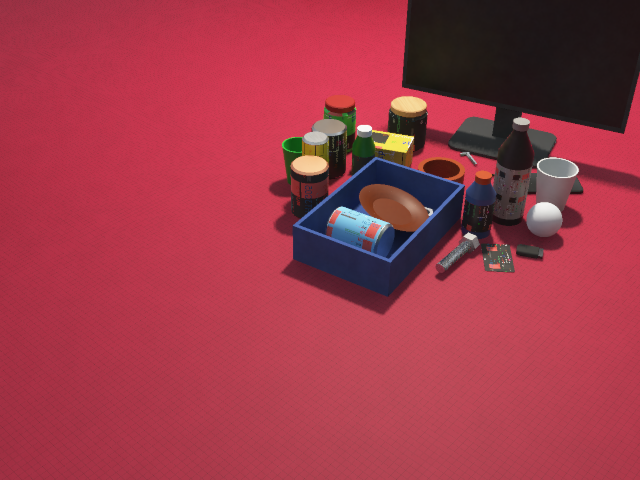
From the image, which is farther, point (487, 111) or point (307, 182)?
point (487, 111)

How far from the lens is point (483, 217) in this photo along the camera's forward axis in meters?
1.522

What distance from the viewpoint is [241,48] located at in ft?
7.595

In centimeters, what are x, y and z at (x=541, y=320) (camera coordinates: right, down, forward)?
(37.2, 13.5, 135.8)

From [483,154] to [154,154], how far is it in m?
0.736

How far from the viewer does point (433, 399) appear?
121.0cm

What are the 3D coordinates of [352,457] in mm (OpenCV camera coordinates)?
(45, 301, 1120)

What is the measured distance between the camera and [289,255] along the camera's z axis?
1503 mm

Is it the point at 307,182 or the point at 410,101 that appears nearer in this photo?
the point at 307,182

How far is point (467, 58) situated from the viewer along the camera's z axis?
5.873 ft

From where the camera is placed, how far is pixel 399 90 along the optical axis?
2093 mm

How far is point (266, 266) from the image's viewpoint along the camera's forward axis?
1475 mm

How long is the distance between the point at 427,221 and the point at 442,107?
63.4cm

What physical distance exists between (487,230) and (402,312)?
28.8 cm

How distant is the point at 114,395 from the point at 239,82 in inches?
44.27

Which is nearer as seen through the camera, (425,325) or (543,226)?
(425,325)

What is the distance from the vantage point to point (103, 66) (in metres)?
2.204
